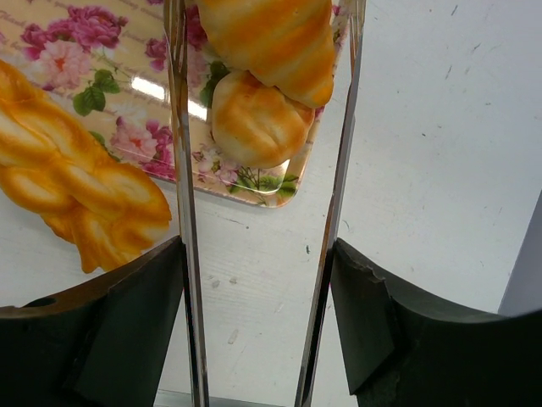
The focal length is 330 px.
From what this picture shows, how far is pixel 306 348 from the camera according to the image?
1.026 ft

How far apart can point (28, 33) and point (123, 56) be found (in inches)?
2.30

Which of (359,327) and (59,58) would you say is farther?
(59,58)

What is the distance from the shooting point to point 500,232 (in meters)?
0.39

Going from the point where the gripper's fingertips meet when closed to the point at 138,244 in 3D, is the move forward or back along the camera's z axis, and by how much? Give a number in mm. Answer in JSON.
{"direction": "forward", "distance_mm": 77}

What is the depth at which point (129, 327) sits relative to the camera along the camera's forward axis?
3.58 inches

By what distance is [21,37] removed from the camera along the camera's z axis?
21.9 centimetres

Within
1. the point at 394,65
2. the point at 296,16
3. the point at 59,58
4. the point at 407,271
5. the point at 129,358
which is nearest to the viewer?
the point at 129,358

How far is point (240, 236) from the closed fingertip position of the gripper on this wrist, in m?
0.14

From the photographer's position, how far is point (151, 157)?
0.831 ft

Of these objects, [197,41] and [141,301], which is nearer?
[141,301]

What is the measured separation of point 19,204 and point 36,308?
0.17 meters

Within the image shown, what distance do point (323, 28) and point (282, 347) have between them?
26.6cm

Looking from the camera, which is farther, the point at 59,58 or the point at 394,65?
the point at 394,65

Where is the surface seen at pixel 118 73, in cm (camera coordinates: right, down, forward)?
(-11.0, -9.8, 23.8)

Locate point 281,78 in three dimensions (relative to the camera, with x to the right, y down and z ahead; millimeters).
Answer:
(6, -82, 210)

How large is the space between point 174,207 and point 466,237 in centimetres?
31.5

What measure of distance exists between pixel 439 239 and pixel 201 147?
0.27 metres

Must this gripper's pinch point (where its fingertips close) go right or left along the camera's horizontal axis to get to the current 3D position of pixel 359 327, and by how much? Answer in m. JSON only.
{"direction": "right", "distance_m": 0.033}

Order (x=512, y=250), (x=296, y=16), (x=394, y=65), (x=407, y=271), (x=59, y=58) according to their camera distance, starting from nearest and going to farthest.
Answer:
(x=296, y=16) < (x=59, y=58) < (x=394, y=65) < (x=407, y=271) < (x=512, y=250)

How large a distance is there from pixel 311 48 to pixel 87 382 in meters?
0.20

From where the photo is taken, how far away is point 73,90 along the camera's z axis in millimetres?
231

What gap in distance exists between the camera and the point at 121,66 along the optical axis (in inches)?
9.37

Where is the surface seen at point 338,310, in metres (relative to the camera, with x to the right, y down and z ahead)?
(0.026, 0.040, 0.130)

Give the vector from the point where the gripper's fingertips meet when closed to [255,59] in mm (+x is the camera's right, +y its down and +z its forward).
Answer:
(-3, -105, 47)

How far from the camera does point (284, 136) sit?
236 millimetres

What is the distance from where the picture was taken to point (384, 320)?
0.08 metres
